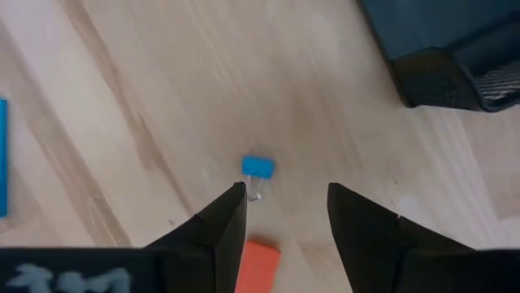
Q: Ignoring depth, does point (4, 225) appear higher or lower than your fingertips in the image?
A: Lower.
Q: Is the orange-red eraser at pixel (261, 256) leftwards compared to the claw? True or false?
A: True.
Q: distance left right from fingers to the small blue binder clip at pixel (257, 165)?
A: 1.3 cm to the left.
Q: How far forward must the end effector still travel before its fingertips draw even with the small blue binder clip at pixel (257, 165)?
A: 2.6 cm.
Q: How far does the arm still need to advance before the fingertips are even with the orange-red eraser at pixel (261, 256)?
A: 1.3 cm.
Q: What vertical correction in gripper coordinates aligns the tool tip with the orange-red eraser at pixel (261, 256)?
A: 4.6 cm down.
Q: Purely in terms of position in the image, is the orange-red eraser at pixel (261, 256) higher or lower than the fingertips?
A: Lower.
